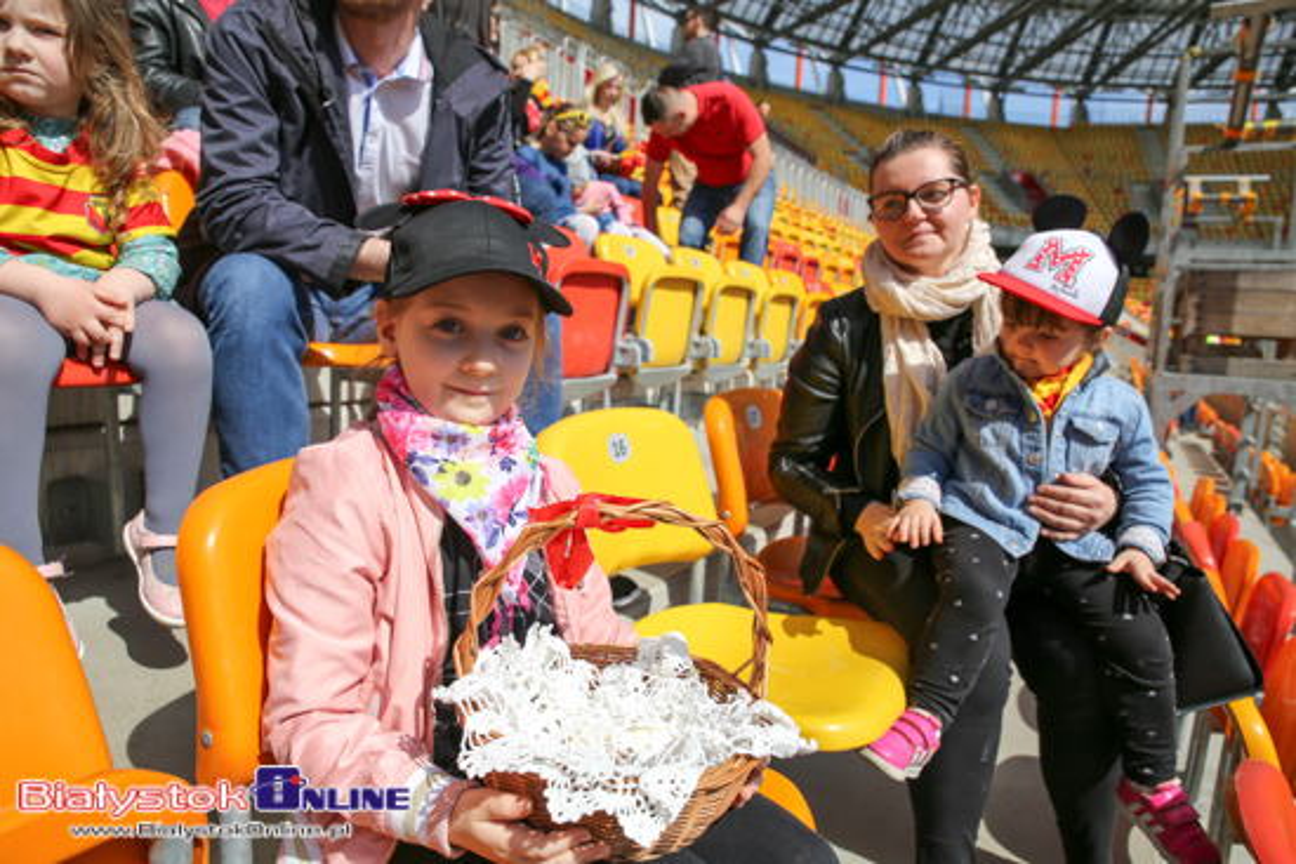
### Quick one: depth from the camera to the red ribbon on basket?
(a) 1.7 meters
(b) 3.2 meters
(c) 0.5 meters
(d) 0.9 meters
d

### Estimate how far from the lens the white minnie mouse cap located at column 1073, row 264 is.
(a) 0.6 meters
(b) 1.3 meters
b

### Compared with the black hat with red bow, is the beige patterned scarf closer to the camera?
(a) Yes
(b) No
b

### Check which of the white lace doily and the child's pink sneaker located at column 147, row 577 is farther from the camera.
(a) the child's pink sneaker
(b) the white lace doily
a

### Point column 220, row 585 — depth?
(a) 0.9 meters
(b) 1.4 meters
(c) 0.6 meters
a

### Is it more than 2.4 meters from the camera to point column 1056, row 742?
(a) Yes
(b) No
b

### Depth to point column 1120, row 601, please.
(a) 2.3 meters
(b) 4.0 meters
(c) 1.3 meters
c

